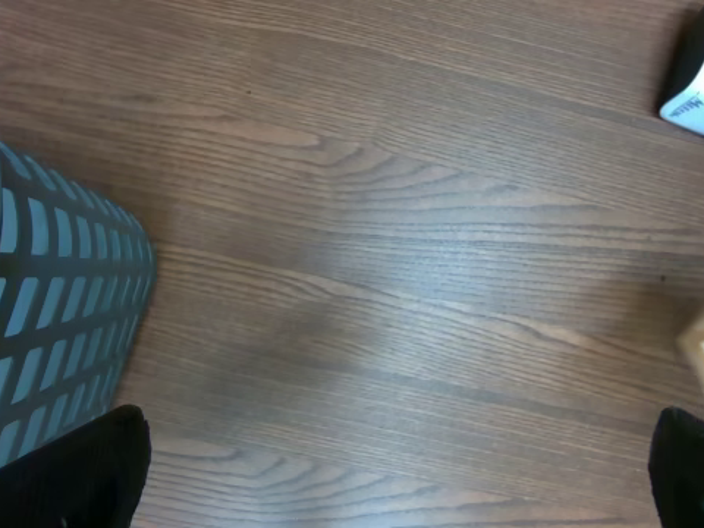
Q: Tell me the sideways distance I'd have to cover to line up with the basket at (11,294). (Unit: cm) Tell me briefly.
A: From here, 15.7 centimetres to the left.
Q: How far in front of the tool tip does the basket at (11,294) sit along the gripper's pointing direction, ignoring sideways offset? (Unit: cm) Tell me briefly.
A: About 9.8 centimetres, forward only.
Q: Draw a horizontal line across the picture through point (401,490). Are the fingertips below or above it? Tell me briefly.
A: In the picture, the fingertips are above point (401,490).
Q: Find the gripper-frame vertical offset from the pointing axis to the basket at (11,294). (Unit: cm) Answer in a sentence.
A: You'd move 2.4 centimetres down.
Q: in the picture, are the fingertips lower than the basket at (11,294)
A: Yes.
